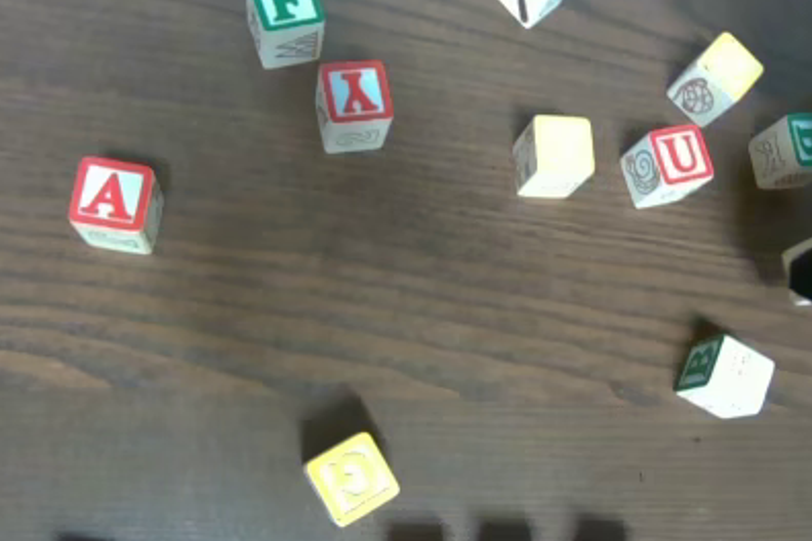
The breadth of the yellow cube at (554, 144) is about 4 centimeters.
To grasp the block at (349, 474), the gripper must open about 3 centimeters.
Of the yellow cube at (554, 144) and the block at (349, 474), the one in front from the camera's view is the block.
